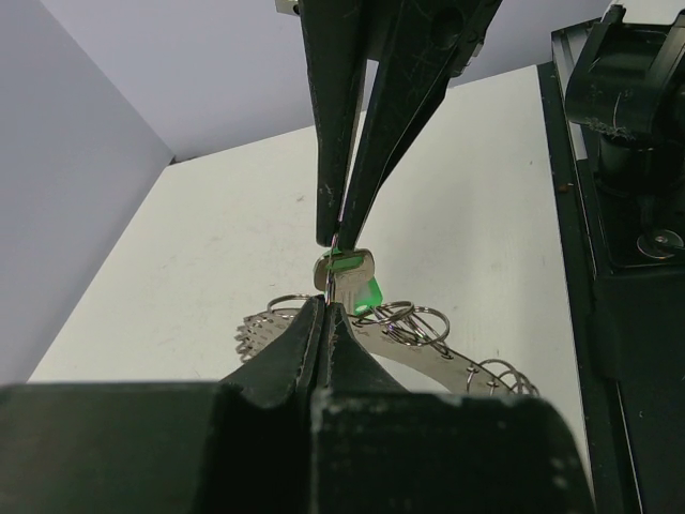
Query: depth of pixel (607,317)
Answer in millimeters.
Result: 325 mm
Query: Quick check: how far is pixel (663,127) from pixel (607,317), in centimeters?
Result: 14.3 cm
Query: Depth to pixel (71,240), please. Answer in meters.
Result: 0.693 m
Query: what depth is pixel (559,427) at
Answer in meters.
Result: 0.032 m
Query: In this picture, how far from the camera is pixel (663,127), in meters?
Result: 0.294 m
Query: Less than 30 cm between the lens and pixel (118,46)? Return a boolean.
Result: False
